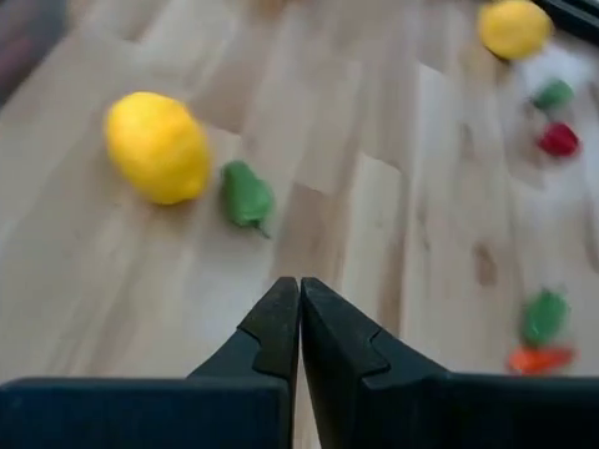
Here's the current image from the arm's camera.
* **pixel [437, 21] depth (from camera):** 44.7 cm
* **estimated 3D distance, the yellow fruit near [159, 145] to pixel [97, 152]:** 6.1 cm
* **dist pixel [127, 159] to pixel [209, 59]:** 13.6 cm
* **pixel [343, 53] → pixel [437, 21] length:** 15.3 cm
* **farther from viewpoint the yellow fruit near [159, 145] vs pixel [97, 152]:** Pixel [97, 152]
